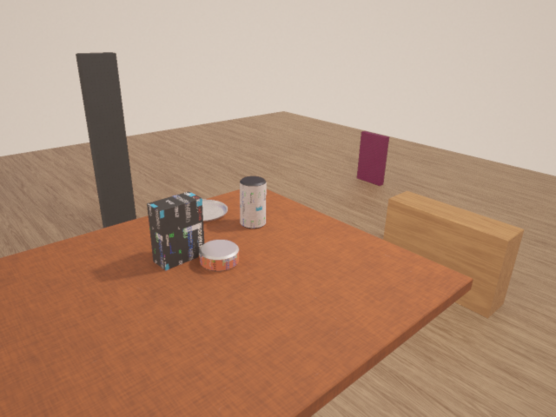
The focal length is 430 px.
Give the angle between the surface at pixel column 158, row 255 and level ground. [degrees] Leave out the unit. 90
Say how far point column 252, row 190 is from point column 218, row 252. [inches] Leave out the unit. 8
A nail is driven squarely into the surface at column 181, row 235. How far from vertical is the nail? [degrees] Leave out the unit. 90
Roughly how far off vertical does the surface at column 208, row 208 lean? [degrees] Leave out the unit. 90
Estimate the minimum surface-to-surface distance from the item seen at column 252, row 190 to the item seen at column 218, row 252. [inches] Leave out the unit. 5
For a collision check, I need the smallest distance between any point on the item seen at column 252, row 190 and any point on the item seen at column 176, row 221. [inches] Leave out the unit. 6
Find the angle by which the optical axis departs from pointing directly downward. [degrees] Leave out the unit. 66
